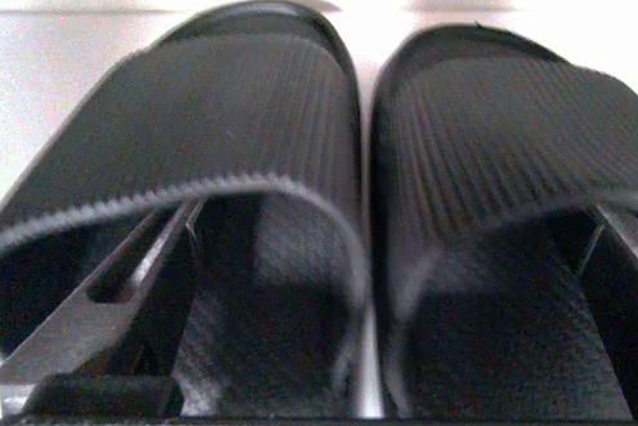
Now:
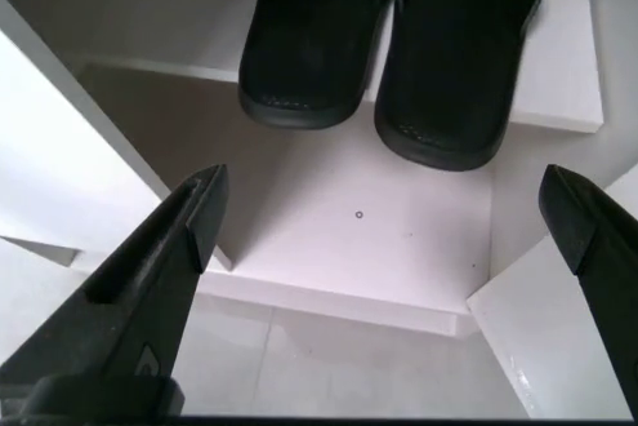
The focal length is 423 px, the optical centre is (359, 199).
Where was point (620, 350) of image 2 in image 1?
on the gripper
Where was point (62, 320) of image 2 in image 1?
on the gripper
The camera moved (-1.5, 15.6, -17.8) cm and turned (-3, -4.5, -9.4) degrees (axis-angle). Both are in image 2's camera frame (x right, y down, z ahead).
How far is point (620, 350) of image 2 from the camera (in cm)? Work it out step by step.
Match in image 1: it moves with the camera, so can't triangulate
Estimated depth ≈ 9.5 cm
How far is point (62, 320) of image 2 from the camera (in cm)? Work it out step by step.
Match in image 1: it moves with the camera, so can't triangulate
Estimated depth ≈ 7.4 cm
